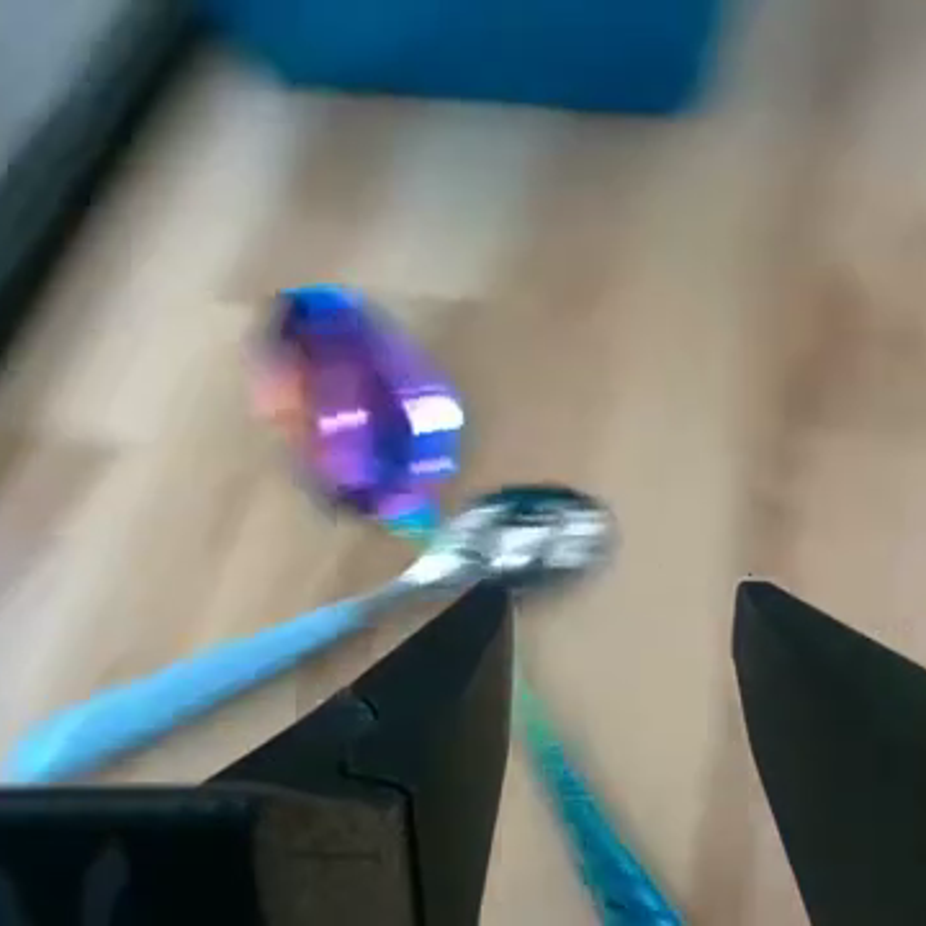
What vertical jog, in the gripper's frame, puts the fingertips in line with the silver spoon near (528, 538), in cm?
3.4 down
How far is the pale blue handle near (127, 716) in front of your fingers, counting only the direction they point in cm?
6.9
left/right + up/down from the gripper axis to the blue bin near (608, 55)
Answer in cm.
0.7 right, then 8.9 up
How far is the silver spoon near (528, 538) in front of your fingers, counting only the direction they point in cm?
9.8
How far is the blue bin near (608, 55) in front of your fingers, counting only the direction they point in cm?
18.9
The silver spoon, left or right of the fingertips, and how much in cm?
1.6 left
